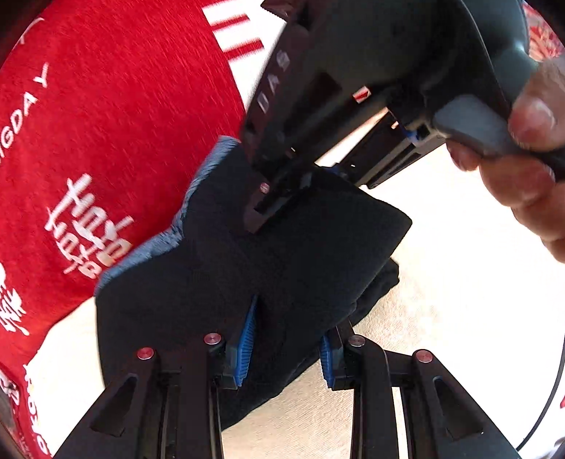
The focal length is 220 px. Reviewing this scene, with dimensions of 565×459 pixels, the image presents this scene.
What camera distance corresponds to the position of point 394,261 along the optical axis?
0.574ft

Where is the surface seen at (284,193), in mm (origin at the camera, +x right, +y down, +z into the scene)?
(1, -15, 94)

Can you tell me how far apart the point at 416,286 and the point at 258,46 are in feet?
1.031

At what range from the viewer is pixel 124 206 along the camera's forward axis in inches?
9.39

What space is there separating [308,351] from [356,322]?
85mm

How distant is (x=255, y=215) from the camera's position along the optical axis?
10.8cm

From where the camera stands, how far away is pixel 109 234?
0.806 ft

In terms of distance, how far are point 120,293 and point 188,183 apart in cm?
16.1

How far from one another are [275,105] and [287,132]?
1.2 centimetres

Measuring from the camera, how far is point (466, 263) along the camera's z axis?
15.6cm

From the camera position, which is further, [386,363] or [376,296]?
[376,296]

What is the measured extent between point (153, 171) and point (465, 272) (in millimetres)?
358

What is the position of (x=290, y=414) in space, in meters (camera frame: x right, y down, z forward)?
(0.006, 0.146, 0.132)

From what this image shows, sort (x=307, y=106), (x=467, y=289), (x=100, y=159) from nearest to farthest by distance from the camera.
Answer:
(x=307, y=106) → (x=467, y=289) → (x=100, y=159)

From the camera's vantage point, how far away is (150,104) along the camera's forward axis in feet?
0.633

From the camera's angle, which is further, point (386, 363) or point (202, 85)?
point (202, 85)

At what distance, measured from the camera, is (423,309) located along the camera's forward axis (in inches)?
5.89

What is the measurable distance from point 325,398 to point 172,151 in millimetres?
300

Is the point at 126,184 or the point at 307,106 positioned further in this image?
the point at 126,184

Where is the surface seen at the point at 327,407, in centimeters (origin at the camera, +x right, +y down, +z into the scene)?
(3.5, 13.7, 13.0)

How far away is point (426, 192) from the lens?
0.209 meters

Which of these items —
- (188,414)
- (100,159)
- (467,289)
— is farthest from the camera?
(100,159)

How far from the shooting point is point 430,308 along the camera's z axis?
0.148m
